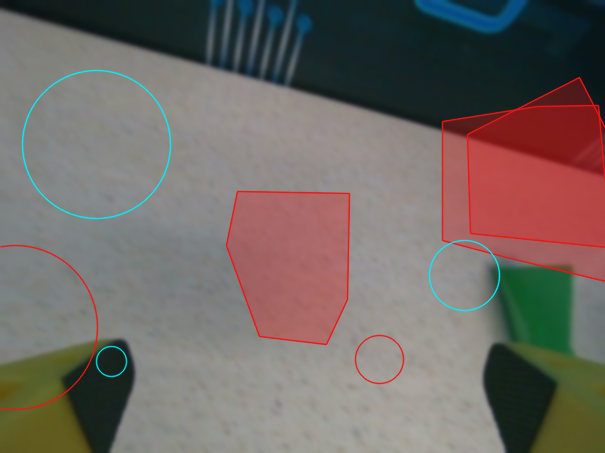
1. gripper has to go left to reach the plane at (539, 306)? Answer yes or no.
no
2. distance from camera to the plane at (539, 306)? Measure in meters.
about 0.375 m
